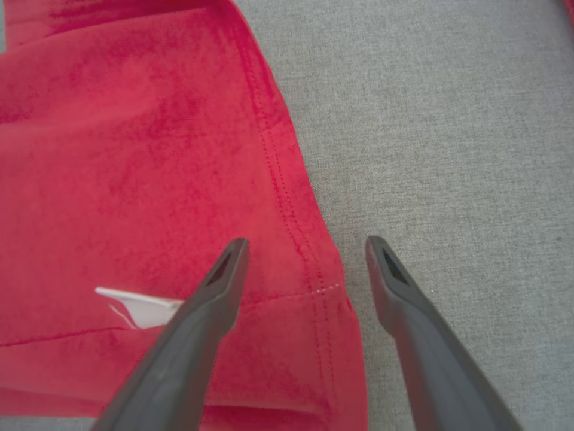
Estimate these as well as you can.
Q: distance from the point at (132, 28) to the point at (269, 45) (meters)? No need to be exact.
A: It comes to 0.07 meters.
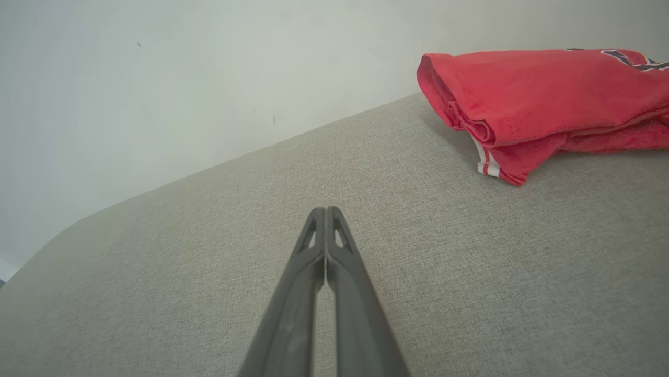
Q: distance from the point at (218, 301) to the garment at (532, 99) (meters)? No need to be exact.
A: It comes to 0.29 meters.
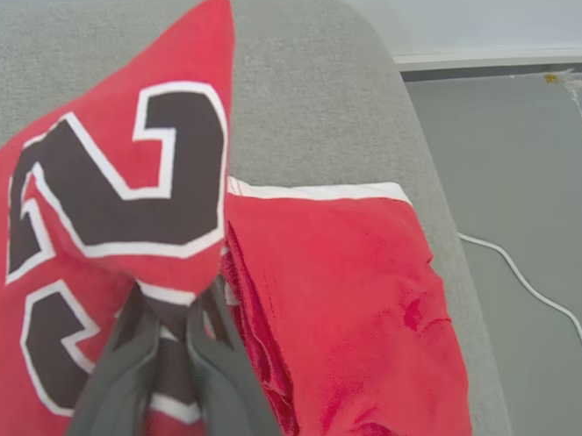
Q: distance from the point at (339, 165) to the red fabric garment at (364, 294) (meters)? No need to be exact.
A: It comes to 0.11 meters.
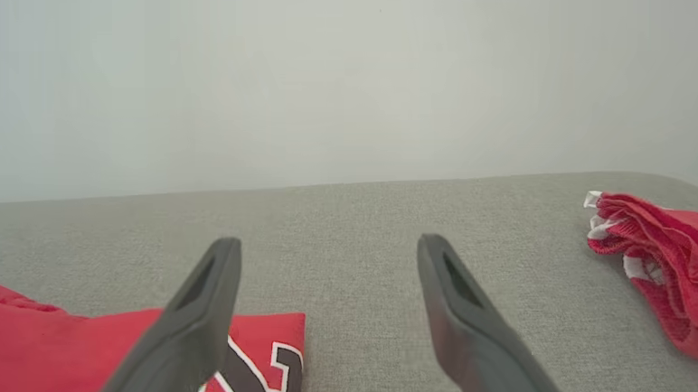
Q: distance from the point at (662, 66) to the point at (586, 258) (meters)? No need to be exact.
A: It comes to 0.39 meters.
